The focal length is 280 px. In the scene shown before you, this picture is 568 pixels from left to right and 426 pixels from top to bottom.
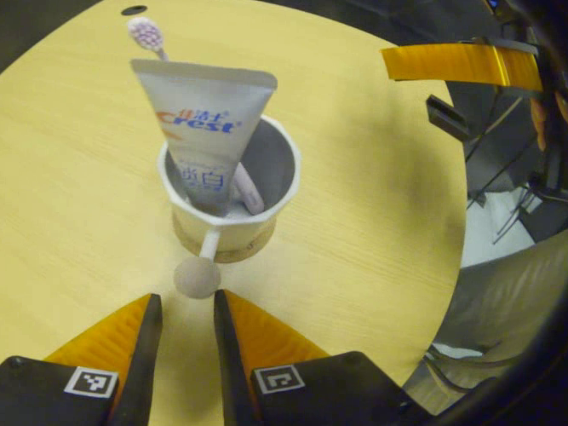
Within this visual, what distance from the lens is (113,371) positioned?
0.067 m

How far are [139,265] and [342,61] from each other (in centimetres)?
37.3

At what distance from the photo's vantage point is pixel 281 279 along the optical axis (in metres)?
0.214

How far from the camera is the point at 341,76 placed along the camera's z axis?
30.5 centimetres

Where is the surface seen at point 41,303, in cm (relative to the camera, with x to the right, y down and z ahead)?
(-19.7, 10.3, 15.2)

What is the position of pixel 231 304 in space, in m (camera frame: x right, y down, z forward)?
(-0.024, 0.055, 0.134)

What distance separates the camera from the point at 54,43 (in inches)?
9.49

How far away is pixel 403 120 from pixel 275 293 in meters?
0.271

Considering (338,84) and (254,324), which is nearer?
(254,324)

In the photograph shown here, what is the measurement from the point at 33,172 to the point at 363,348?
381mm

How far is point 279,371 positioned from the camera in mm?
79

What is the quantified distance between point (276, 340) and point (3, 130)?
0.384 m

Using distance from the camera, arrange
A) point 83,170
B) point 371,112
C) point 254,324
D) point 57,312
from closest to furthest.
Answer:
point 254,324, point 57,312, point 83,170, point 371,112

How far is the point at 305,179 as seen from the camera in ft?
0.801

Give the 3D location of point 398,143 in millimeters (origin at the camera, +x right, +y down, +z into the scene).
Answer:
(141, -82, 287)

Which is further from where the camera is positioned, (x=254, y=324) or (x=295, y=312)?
(x=295, y=312)

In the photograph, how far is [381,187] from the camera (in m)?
0.260

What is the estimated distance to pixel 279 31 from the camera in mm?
322

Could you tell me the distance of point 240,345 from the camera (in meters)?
0.100

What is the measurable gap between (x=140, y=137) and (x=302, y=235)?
184mm

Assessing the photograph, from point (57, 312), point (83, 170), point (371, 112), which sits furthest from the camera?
point (371, 112)

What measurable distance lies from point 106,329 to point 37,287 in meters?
0.150

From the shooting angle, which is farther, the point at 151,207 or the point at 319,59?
the point at 319,59
